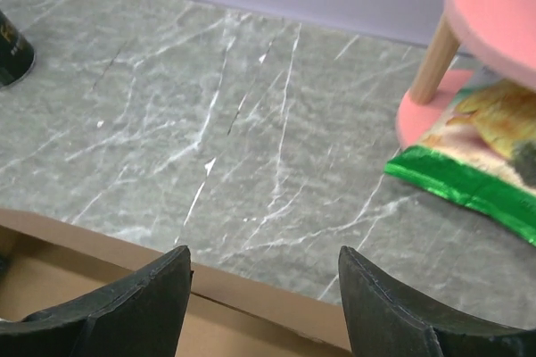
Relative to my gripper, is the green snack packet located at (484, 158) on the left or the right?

Relative to my fingers, the green snack packet located at (484, 158) is on my right.

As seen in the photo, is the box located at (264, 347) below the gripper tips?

Yes.

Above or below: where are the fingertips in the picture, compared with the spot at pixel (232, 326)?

In the picture, the fingertips are above the spot at pixel (232, 326).

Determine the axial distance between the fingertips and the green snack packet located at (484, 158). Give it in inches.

The along-axis distance from the fingertips to the green snack packet located at (484, 158) works out to 6.9 inches.

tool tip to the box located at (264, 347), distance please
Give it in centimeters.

The distance separating the box located at (264, 347) from the fingertips is 7.3 centimeters.

